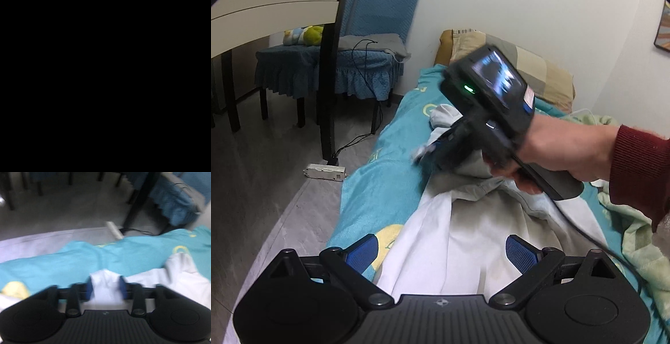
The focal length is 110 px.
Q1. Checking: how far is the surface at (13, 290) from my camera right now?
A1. It's roughly 13.5cm from the lens.

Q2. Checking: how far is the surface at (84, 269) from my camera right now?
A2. It's roughly 18.6cm from the lens.

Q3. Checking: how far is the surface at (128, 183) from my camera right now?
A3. It's roughly 117.9cm from the lens.

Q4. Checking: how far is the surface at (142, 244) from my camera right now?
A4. It's roughly 24.4cm from the lens.

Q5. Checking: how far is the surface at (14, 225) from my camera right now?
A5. It's roughly 63.1cm from the lens.

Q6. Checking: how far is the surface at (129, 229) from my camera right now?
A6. It's roughly 81.7cm from the lens.

